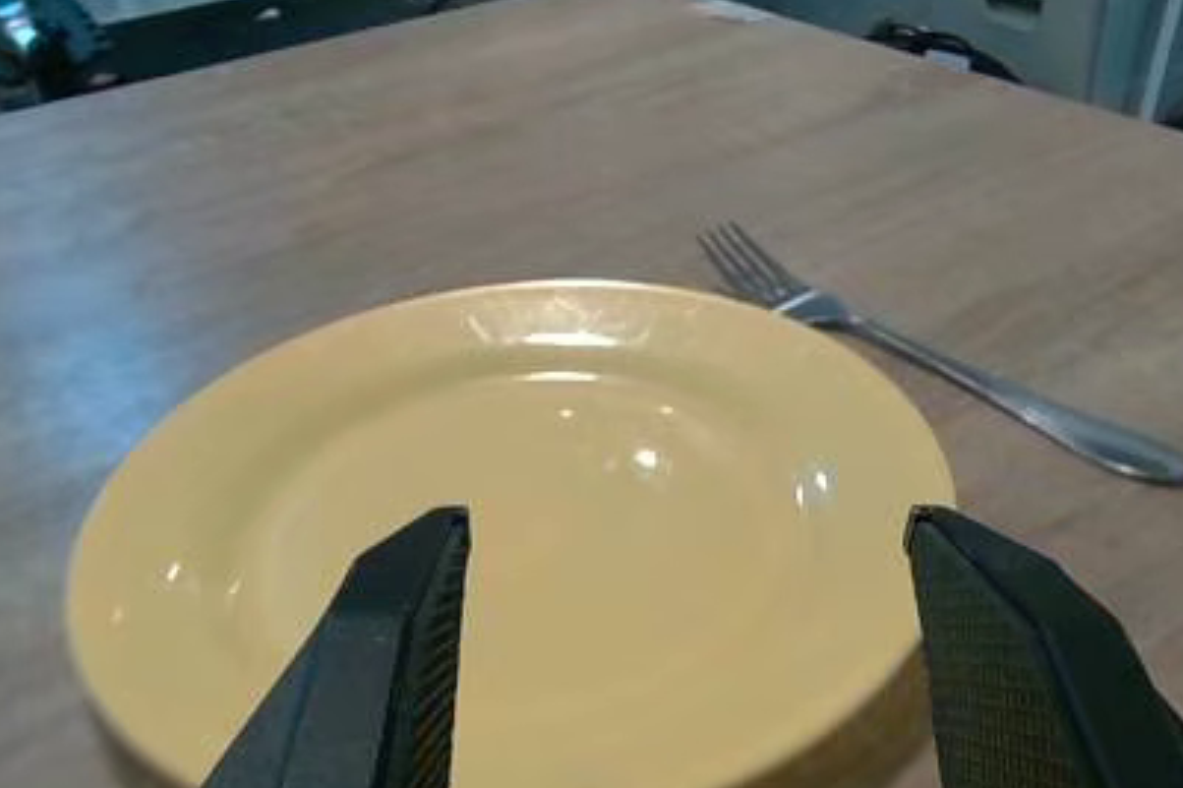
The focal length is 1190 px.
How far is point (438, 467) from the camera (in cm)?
29.7
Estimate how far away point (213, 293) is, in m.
0.417
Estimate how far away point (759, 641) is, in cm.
23.2
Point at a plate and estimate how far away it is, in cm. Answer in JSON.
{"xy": [688, 476], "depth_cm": 28.6}
